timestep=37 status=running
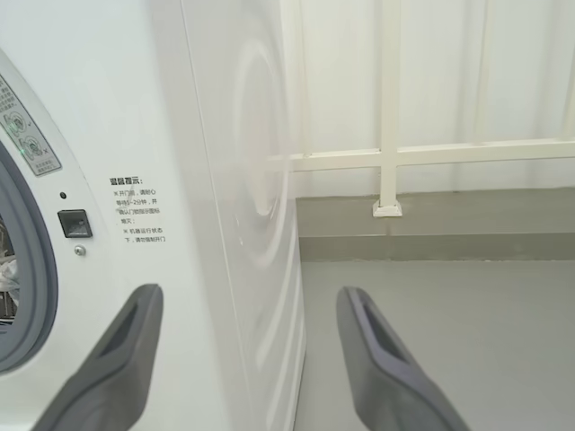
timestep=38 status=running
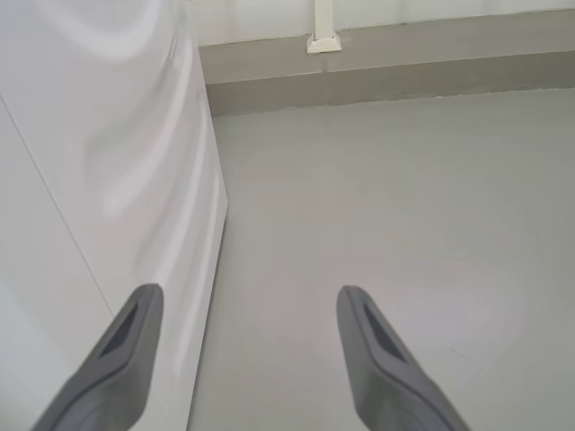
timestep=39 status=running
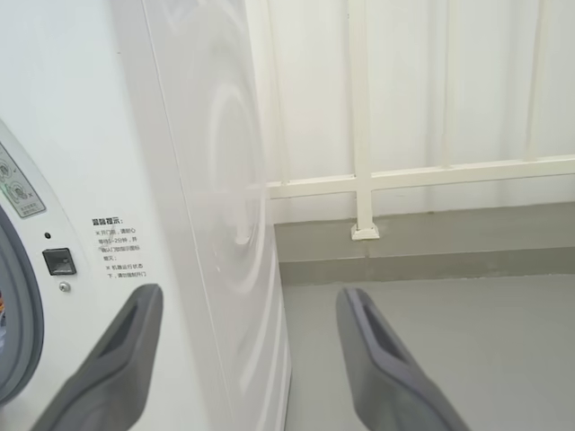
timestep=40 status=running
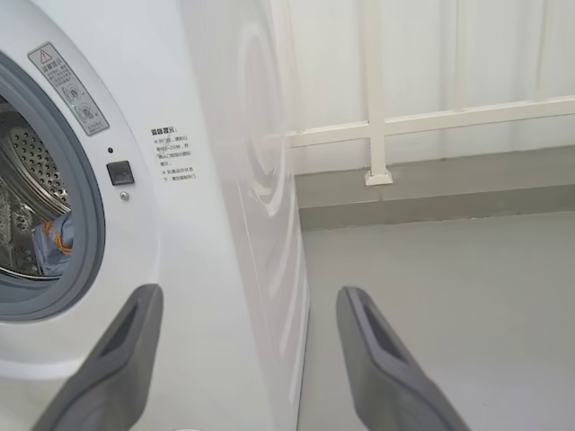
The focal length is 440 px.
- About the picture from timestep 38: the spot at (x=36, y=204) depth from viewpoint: 21 cm.
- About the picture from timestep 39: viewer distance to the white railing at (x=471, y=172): 120 cm.
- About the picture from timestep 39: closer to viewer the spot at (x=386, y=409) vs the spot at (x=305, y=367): The spot at (x=386, y=409).
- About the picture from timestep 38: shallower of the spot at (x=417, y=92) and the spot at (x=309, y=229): The spot at (x=309, y=229).
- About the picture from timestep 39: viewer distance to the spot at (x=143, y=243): 29 cm.
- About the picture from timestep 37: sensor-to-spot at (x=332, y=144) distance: 124 cm.
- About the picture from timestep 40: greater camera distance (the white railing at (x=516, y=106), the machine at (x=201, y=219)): The white railing.
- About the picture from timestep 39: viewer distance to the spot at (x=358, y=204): 125 cm.
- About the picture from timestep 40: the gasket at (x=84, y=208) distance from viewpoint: 42 cm.
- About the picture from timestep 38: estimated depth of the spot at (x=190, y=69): 54 cm.
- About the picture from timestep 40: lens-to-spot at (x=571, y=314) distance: 83 cm.
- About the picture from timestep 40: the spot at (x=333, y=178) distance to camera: 139 cm.
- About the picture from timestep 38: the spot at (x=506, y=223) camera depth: 66 cm.
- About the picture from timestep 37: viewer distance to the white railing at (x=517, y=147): 115 cm.
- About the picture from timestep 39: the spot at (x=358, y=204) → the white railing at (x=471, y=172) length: 29 cm.
